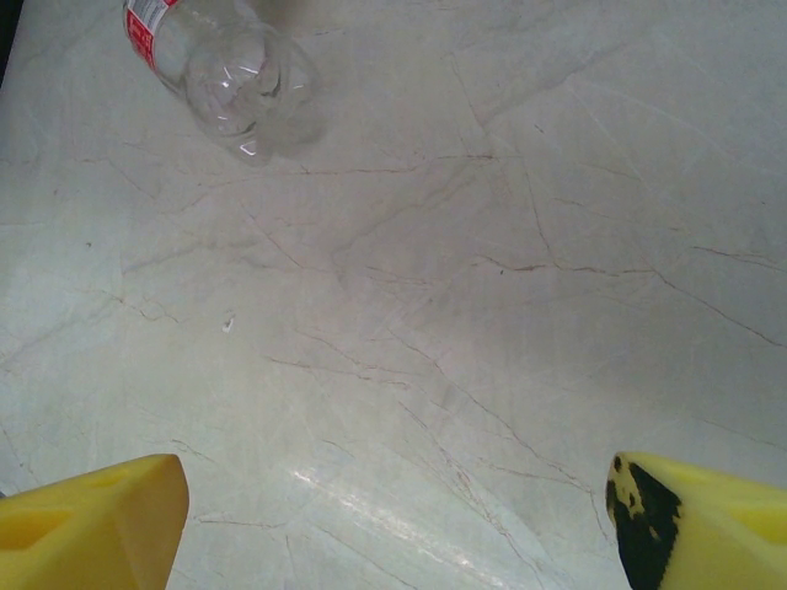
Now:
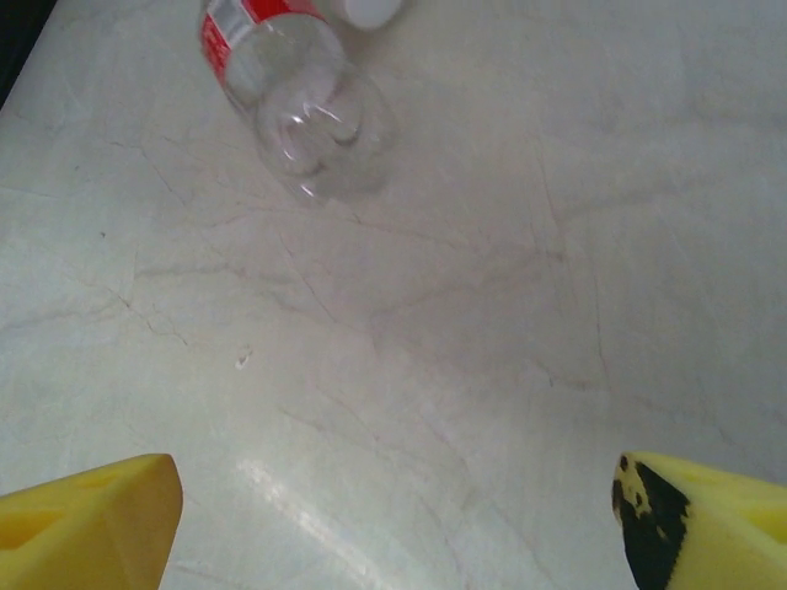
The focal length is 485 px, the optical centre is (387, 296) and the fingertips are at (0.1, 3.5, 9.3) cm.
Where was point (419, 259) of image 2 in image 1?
[366, 192]
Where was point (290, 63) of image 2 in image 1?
[205, 30]
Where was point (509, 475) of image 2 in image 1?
[478, 366]
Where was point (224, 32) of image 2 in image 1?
[144, 21]
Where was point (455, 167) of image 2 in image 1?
[382, 101]
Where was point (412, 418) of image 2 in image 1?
[384, 337]
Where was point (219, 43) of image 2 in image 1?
[143, 33]
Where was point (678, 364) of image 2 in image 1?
[613, 227]
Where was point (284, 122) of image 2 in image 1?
[210, 87]
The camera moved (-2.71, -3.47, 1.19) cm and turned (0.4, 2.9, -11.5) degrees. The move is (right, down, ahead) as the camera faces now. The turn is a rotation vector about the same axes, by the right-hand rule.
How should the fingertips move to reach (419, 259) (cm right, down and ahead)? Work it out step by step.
Match in image 1: (366, 192)
Lens distortion: small
Corrected for the turn = (366, 192) rotated by (-0.4, -2.9, 11.5) degrees = (362, 191)
Parallax in y = 191 - 259 = -68 px
Pixels from centre = 191 - 296 = -105 px
Depth = (focal length · move down - pixels from centre · move ahead) / parallax = (485 · (-3.47) - (-105) · 1.19) / (-68) = (-1682.95 - (-124.95)) / (-68) = -1558 / (-68) = 22.9 cm
Right of the camera = (x - centre x) · depth / focal length = (419 - 387) · 22.9 / 485 = 1.5 cm
Down from the camera = (y - centre y) · depth / focal length = (259 - 296) · 22.9 / 485 = -1.7 cm
From the fingertips = (right, down, depth) - fingertips = (1.5, -1.7, 22.9) - (0.1, 3.5, 9.3) = (1.4, -5.2, 13.6) cm
Is that point where the fingertips would close? no
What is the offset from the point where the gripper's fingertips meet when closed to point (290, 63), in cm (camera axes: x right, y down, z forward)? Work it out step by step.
Match in image 1: (205, 30)
Lens distortion: small
Corrected for the turn = (205, 30) rotated by (-0.4, -2.9, 11.5) degrees = (235, -4)
Parallax in y = -4 - 63 = -67 px
Pixels from centre = -4 - 296 = -300 px
Depth = (focal length · move down - pixels from centre · move ahead) / parallax = (485 · (-3.47) - (-300) · 1.19) / (-67) = (-1682.95 - (-357)) / (-67) = -1325.95 / (-67) = 19.8 cm
Right of the camera = (x - centre x) · depth / focal length = (290 - 387) · 19.8 / 485 = -4.0 cm
Down from the camera = (y - centre y) · depth / focal length = (63 - 296) · 19.8 / 485 = -9.5 cm
From the fingertips = (right, down, depth) - fingertips = (-4.0, -9.5, 19.8) - (0.1, 3.5, 9.3) = (-4.1, -13.0, 10.5) cm
Is that point where the fingertips would close? no
